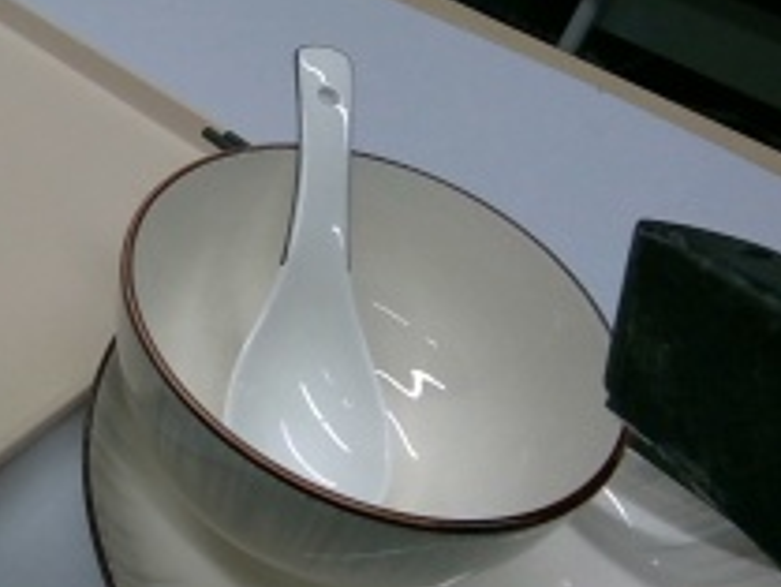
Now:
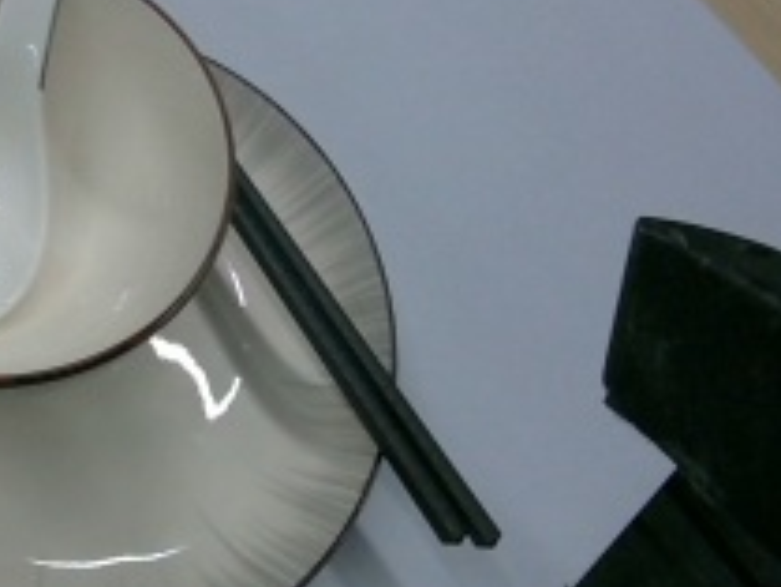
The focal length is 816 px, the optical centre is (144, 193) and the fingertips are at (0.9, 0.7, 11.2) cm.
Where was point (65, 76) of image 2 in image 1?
[363, 261]
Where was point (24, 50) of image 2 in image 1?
[329, 233]
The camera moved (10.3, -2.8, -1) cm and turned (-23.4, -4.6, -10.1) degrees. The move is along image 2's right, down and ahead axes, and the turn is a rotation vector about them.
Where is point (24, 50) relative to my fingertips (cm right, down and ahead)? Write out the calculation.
Same point in image 1: (329, 233)
Lens distortion: small
Corrected for the turn = (329, 233) rotated by (23.4, 4.6, 10.1) degrees = (433, -73)
Parallax in x = 433 − 24 = 409 px
Pixels from centre = 433 − 144 = 289 px
Depth = (focal length × move right − pixels from centre × move ahead) / parallax = (816 × 10.3 − 289 × (-1)) / 409 = (8404.8 − (-289)) / 409 = 8693.8 / 409 = 21.3 cm
Right of the camera = (x − centre x) × depth / focal length = (24 − 144) × 21.3 / 816 = -3.1 cm
Down from the camera = (y − centre y) × depth / focal length = (50 − 193) × 21.3 / 816 = -3.7 cm
Offset = (right, down, depth) − fingertips = (-3.1, -3.7, 21.3) − (0.9, 0.7, 11.2) = (-4.0, -4.4, 10.1) cm
Would closing now pinch that exact spot? no
